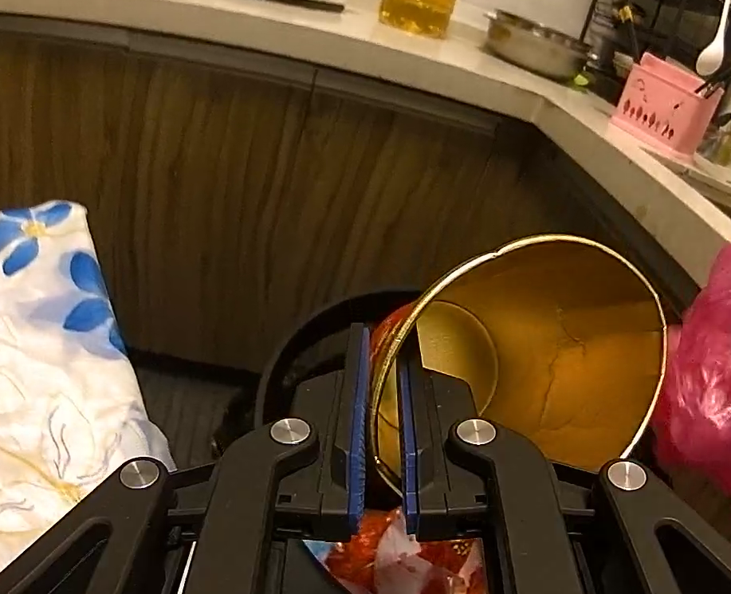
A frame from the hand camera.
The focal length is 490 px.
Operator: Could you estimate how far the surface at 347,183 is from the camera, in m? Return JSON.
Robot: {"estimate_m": 0.74}
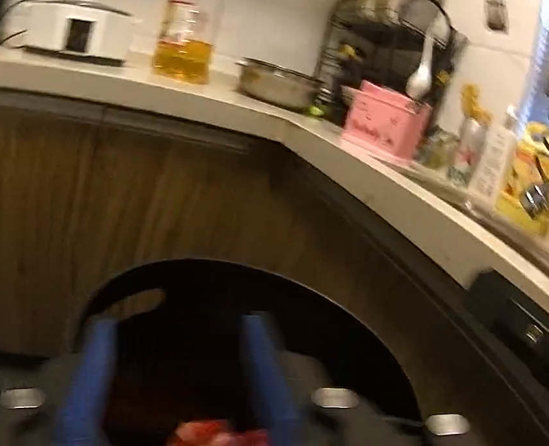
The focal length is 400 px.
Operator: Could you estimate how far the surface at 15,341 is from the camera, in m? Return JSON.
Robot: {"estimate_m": 0.76}
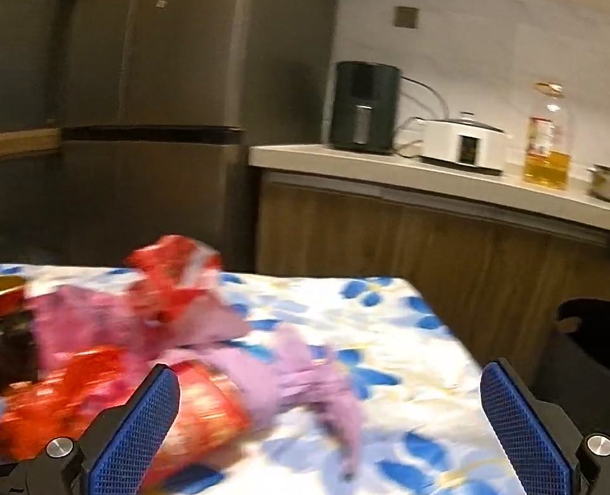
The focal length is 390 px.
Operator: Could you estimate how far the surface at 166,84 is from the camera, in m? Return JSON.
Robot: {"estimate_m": 0.87}
